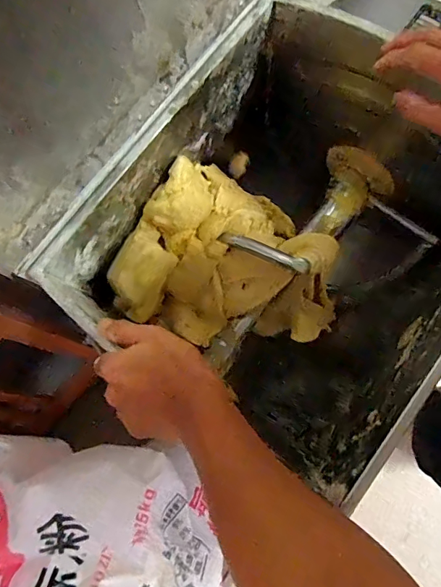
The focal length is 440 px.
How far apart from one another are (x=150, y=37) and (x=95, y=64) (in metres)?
0.068

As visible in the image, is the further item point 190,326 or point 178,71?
point 190,326

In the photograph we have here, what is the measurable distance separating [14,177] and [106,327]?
6.51 inches

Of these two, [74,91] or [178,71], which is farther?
[178,71]

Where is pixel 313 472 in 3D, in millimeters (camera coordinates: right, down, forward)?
(120, 230, 574)

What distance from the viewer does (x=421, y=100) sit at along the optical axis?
1.344ft

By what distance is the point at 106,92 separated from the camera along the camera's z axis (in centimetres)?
44.0

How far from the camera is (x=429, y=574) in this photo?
621mm

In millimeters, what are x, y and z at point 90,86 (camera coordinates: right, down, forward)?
(-125, -202, 423)

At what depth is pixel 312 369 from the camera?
84.1 centimetres

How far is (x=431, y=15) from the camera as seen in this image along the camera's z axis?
1.856ft

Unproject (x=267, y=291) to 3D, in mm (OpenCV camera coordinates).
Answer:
(70, -3, 645)

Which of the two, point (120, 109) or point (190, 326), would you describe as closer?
point (120, 109)

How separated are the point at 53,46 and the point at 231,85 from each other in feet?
0.883

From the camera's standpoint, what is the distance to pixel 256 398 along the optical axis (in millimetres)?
825

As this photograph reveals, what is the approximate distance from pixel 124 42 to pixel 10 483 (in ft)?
1.919

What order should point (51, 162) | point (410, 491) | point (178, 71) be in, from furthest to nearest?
point (410, 491)
point (178, 71)
point (51, 162)

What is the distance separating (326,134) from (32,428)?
0.747 meters

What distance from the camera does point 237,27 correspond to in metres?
0.521

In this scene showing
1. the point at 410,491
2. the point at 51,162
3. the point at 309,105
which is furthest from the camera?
the point at 309,105

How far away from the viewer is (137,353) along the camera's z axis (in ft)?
1.310

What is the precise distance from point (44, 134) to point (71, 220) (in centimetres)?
10.1

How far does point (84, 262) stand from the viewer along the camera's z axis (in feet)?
1.825
